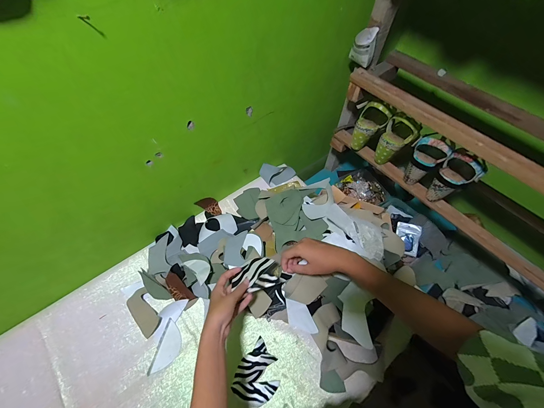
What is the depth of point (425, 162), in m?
0.591
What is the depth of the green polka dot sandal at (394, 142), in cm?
66.6
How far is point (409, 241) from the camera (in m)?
0.767
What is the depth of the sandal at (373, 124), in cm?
70.0
